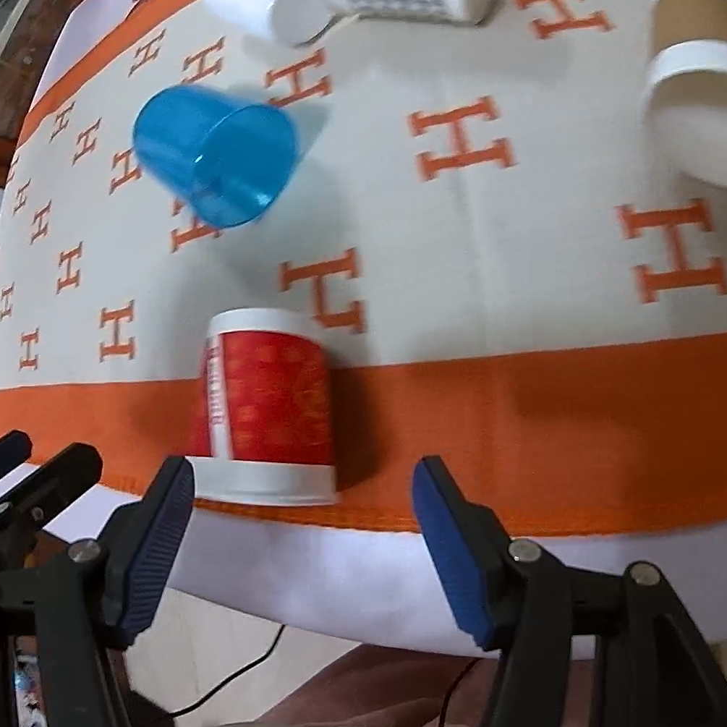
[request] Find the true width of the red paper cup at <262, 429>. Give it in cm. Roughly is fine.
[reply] about 5 cm
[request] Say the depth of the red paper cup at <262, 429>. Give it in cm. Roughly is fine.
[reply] about 16 cm
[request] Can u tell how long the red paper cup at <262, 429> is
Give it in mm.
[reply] about 75 mm
